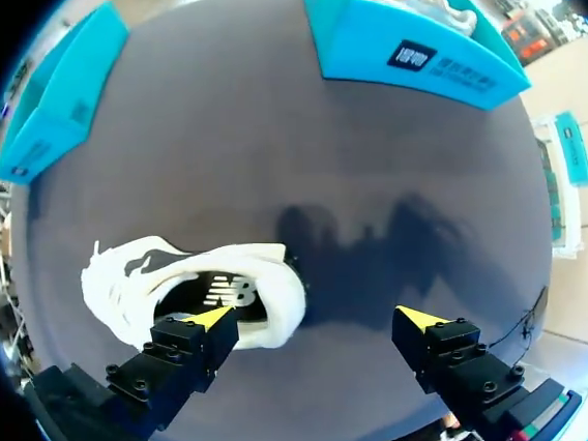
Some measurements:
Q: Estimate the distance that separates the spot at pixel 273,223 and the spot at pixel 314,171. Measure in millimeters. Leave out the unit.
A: 75
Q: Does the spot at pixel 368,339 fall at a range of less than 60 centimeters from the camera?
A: Yes.
